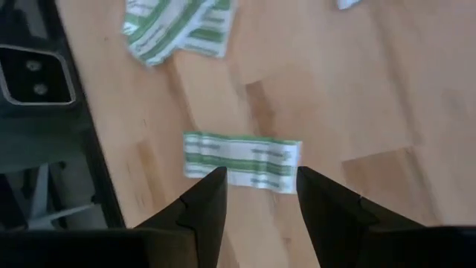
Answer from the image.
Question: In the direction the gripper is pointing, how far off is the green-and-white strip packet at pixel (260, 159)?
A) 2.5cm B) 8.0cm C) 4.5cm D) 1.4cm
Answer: C) 4.5cm

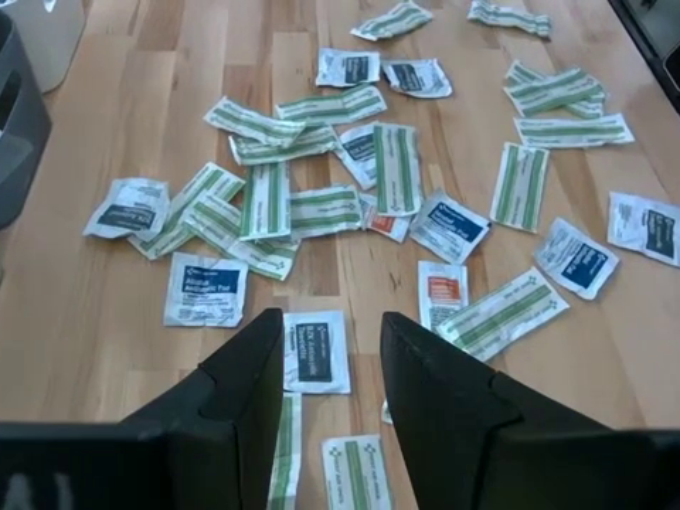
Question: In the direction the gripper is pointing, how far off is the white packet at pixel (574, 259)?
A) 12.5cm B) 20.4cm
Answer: B) 20.4cm

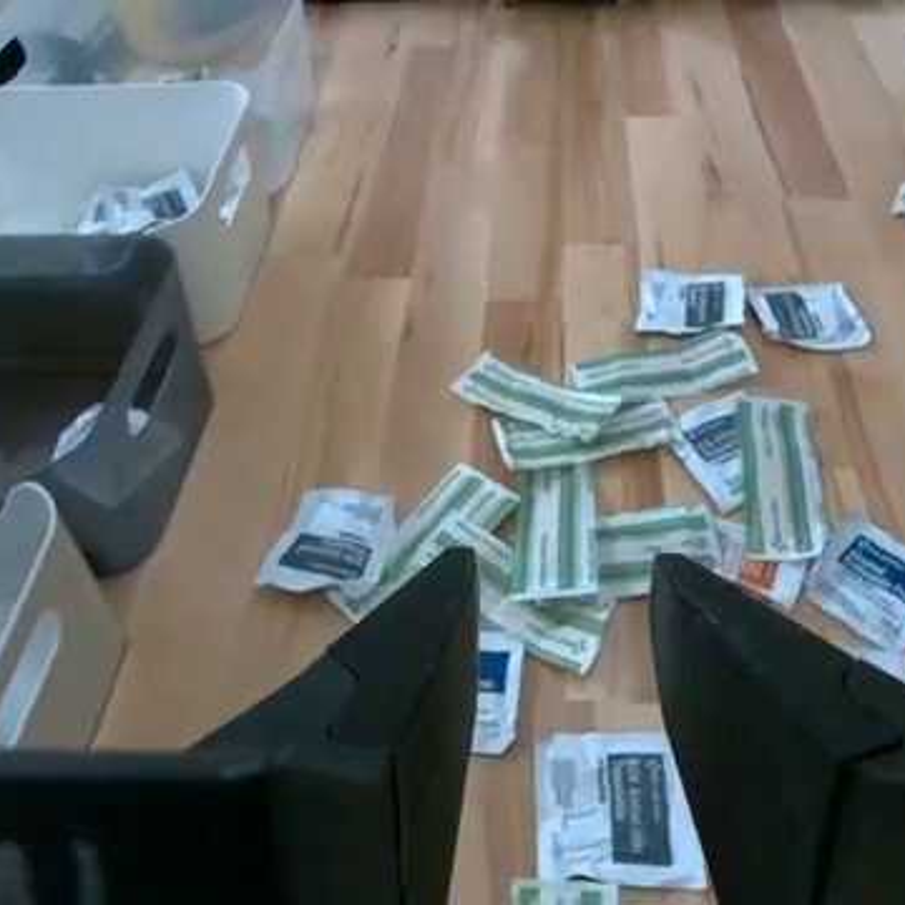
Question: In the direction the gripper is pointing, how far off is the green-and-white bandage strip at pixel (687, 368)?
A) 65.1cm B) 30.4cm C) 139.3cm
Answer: B) 30.4cm

